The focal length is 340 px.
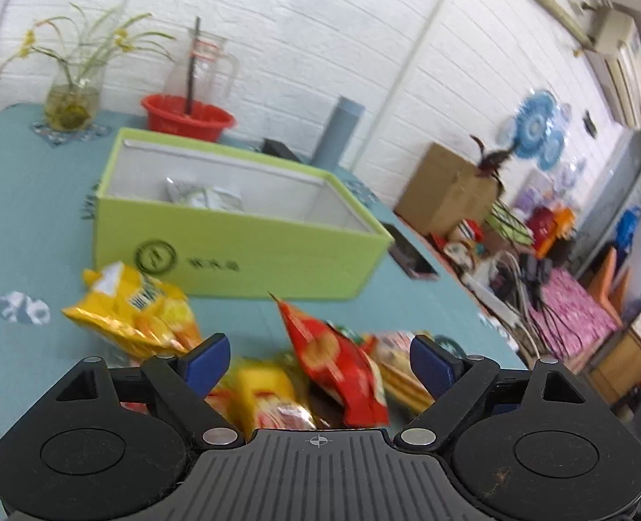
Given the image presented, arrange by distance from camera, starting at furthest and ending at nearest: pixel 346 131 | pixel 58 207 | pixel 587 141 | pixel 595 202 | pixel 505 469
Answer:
pixel 595 202, pixel 587 141, pixel 346 131, pixel 58 207, pixel 505 469

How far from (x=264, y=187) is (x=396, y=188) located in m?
0.672

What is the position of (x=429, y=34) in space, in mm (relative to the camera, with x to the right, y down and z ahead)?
(281, -589, 699)

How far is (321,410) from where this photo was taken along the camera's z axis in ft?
0.633

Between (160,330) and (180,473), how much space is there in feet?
0.495

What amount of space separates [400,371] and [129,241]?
0.239 meters

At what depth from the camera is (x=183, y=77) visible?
0.520 metres

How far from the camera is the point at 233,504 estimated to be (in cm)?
4.3

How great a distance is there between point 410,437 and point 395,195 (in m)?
1.020

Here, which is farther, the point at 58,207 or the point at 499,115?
the point at 499,115

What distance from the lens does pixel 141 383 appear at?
0.252 ft

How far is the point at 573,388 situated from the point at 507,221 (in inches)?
46.37

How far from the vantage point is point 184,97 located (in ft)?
1.799

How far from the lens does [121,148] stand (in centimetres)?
29.9

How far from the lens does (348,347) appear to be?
8.29 inches

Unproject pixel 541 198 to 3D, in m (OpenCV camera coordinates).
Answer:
(1.096, -0.306, 1.389)

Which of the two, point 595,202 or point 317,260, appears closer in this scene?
point 317,260

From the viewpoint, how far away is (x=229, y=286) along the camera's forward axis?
30.1 centimetres

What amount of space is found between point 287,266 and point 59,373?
21.8cm

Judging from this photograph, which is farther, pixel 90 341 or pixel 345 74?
pixel 345 74

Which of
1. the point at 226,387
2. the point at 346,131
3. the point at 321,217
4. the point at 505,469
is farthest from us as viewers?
the point at 346,131

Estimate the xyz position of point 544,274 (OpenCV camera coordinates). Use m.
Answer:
(0.746, 0.046, 0.945)

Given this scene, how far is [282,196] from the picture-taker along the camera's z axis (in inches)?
17.61
